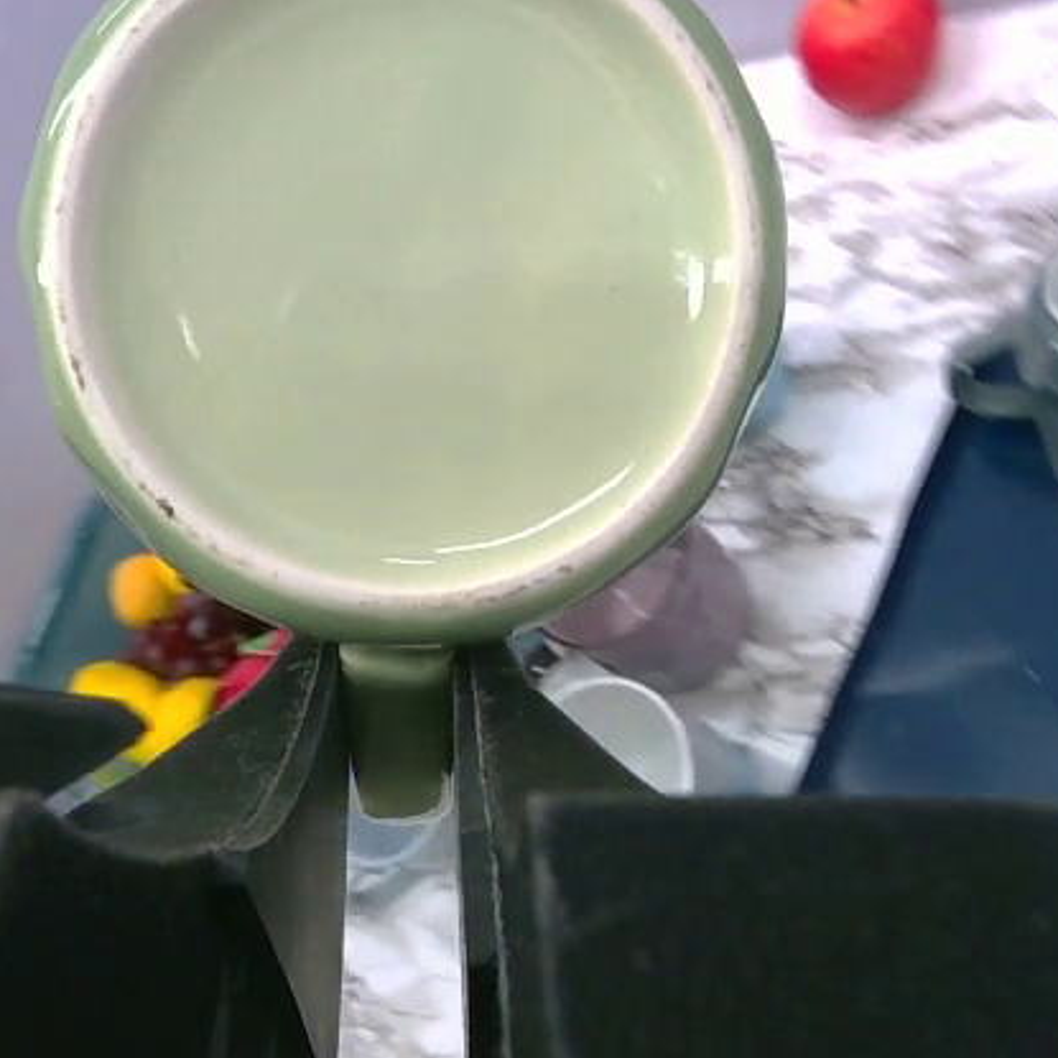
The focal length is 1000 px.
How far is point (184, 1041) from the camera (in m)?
0.058
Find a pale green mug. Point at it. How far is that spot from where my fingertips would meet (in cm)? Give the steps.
Where the fingertips would meet: pixel (406, 625), depth ≈ 14.9 cm
Pale green mug: pixel (404, 220), depth ≈ 11.0 cm
Forward = object depth − fingertip depth = 11.0 − 14.9 = -3.9 cm
Right of the fingertips ≈ 0.1 cm
Down from the fingertips ≈ -4.9 cm
Straight-line distance = √(forward² + right² + down²) = √((-3.9)² + 0.1² + (-4.9)²) = 6.3 cm
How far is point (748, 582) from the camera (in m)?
0.515
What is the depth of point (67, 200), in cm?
10.8
